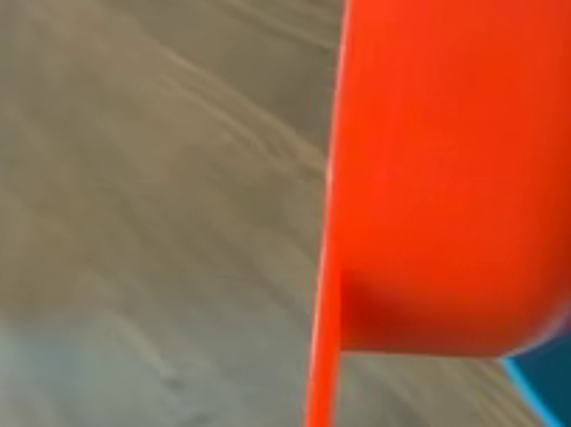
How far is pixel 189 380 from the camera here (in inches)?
20.11

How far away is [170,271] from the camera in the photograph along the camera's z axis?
0.55 meters

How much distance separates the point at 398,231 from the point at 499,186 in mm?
11

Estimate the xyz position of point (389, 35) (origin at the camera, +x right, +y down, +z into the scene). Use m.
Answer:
(0.010, -0.017, 0.093)

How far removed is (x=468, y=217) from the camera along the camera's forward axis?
0.09 metres

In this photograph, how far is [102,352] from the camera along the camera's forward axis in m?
0.62

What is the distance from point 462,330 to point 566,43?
32 millimetres

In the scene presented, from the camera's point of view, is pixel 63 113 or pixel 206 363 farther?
pixel 63 113

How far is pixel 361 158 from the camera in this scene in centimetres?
9.3

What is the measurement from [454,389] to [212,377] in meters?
0.18

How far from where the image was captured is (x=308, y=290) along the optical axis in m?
0.43

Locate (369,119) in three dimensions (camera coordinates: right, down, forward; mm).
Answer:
(9, -9, 93)

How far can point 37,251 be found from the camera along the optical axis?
0.75 meters

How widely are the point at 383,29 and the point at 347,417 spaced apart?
0.32 meters

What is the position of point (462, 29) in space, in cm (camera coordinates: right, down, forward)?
(1.8, -1.8, 9.3)

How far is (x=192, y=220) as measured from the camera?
0.53 metres

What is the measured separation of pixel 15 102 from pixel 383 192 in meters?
0.80

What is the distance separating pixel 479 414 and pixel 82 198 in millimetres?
422

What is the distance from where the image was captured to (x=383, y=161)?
0.09m
